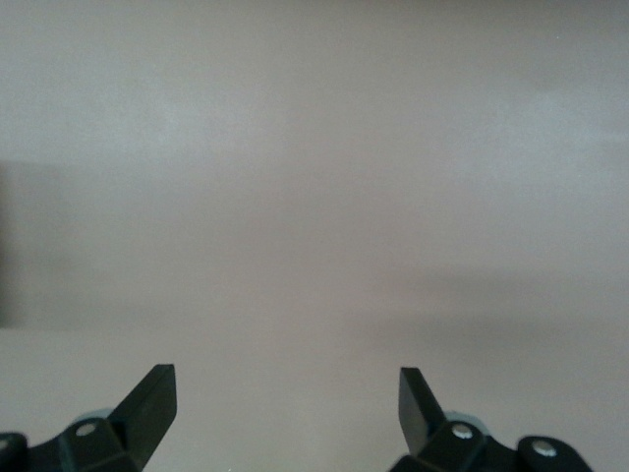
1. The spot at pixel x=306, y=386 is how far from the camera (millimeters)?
About 601 millimeters.
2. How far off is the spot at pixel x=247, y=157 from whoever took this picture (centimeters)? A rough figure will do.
55 centimeters, roughly.
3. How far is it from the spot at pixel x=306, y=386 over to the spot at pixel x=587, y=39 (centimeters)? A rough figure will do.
Approximately 65 centimeters.
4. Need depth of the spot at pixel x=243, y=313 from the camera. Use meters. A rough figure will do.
The camera is 0.58 meters from the spot at pixel x=243, y=313.
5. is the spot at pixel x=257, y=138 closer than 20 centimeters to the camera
no
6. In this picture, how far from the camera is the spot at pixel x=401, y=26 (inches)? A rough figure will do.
That's 21 inches.
